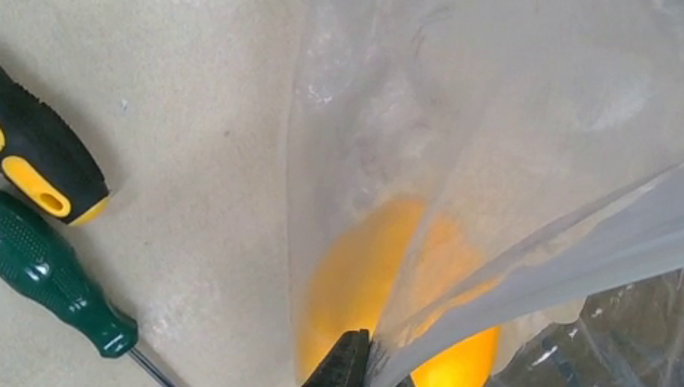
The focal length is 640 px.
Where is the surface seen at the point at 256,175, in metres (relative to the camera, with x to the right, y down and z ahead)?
(-0.039, -0.008, 0.303)

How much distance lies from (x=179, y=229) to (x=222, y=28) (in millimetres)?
90

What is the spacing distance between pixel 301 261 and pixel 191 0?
126 mm

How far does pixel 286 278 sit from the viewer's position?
1.047ft

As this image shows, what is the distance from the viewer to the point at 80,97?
275 millimetres

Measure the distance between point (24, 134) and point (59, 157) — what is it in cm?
1.4

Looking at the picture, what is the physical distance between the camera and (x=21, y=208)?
0.261 meters

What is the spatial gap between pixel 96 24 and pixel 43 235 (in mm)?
87

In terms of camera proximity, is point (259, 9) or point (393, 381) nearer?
point (393, 381)

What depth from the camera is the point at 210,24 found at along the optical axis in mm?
283

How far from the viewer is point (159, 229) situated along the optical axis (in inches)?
11.65

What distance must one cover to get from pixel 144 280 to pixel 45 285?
0.045 meters

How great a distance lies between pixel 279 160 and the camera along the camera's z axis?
30.5cm

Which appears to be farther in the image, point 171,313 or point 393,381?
point 171,313

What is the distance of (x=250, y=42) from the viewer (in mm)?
289

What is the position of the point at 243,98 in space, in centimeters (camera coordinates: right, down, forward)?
(-4.3, -4.2, 29.3)

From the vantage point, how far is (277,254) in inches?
12.39

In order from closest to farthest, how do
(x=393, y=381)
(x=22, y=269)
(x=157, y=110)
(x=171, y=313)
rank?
(x=393, y=381) → (x=22, y=269) → (x=157, y=110) → (x=171, y=313)

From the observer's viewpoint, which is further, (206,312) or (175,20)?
(206,312)

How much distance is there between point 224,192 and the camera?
301 mm

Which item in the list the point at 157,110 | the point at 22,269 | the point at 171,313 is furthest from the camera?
the point at 171,313

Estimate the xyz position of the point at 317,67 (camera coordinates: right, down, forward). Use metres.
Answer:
(-0.010, -0.057, 0.297)
